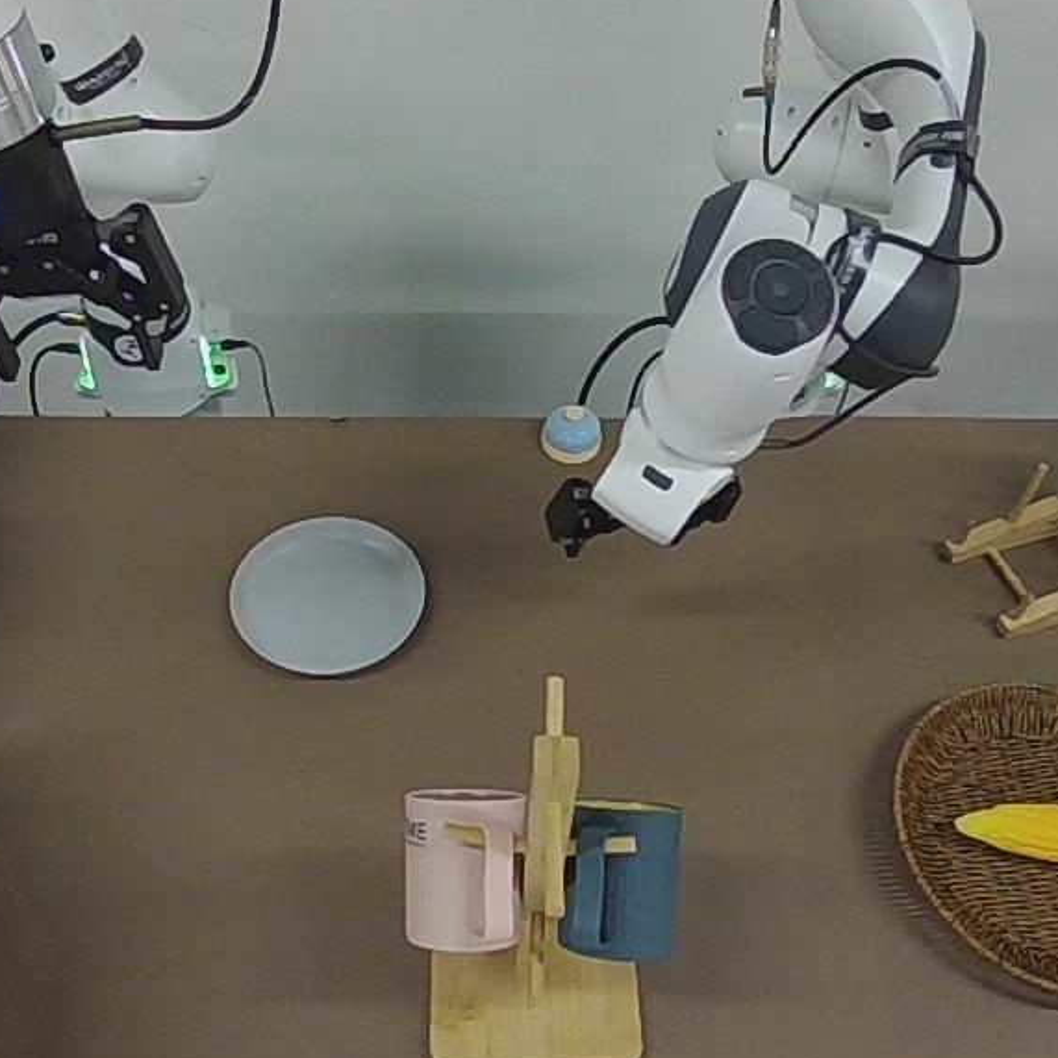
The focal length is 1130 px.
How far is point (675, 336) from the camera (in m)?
0.71
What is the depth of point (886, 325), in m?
0.72
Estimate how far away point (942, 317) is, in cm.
72.2
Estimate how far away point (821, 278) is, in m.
0.66
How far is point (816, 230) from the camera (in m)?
0.72
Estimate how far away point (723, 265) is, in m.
0.66
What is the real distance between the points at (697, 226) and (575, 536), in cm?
27.0
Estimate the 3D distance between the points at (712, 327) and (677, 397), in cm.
6.6
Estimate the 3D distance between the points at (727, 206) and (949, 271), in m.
0.15
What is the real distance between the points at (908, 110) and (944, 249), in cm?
12.4
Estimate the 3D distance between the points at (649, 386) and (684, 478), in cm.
6.7
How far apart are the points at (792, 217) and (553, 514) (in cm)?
29.6
